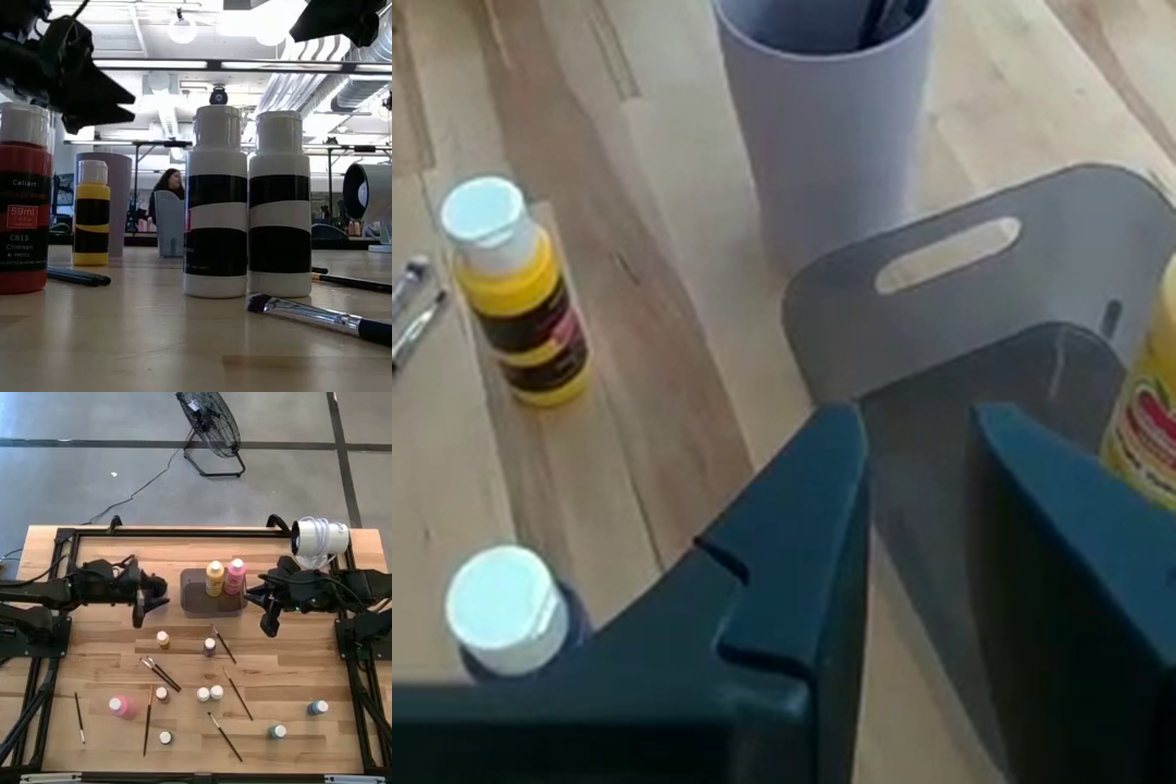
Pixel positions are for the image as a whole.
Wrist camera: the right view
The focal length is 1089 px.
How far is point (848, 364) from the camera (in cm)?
39.2
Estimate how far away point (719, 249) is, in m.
0.459
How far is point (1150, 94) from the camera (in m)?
0.509
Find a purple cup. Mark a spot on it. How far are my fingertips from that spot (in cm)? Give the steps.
Where the fingertips would meet: pixel (931, 439), depth ≈ 10.9 cm
Purple cup: pixel (829, 75), depth ≈ 34.3 cm
Forward = object depth - fingertip depth = 34.3 - 10.9 = 23.4 cm
Right of the fingertips ≈ -0.9 cm
Down from the fingertips ≈ -7.5 cm
Straight-line distance = sqrt(forward^2 + right^2 + down^2) = sqrt(23.4^2 + (-0.9)^2 + (-7.5)^2) = 24.6 cm
